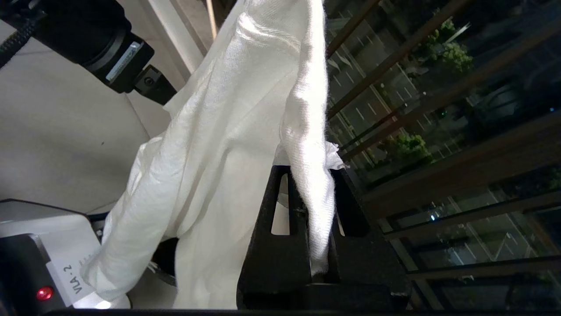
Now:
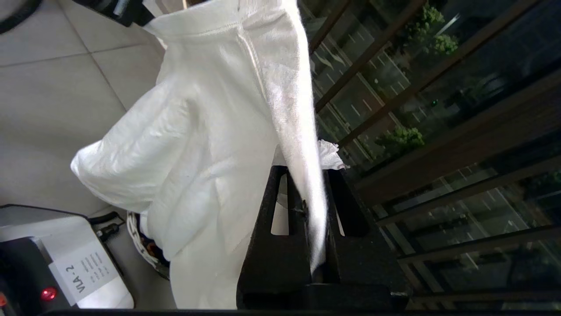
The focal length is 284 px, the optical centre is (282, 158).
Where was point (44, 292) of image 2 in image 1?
[40, 292]
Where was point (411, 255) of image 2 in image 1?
[414, 272]
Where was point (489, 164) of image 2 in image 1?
[499, 186]
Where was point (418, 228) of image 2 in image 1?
[421, 244]
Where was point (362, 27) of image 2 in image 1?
[377, 38]
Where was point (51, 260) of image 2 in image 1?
[48, 259]
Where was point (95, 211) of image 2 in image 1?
[95, 208]
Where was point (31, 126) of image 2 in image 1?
[36, 117]
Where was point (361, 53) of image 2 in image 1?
[375, 67]
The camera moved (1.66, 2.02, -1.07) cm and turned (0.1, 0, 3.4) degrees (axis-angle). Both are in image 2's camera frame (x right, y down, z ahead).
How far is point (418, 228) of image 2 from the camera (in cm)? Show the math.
Same point in image 1: (421, 244)
Lens distortion: small
With the camera's turn undone = (421, 244) rotated by (-0.1, 0, -3.4) degrees = (426, 236)
Shift in x = 426 - 418 = 8 px, too small to triangulate
Depth ≈ 76.3 cm
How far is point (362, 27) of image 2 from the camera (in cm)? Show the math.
Same point in image 1: (377, 38)
Lens distortion: small
With the camera's turn undone = (377, 38) rotated by (-0.1, 0, -3.4) degrees = (370, 33)
Shift in x = 370 - 362 = 8 px, too small to triangulate
Depth ≈ 69.5 cm
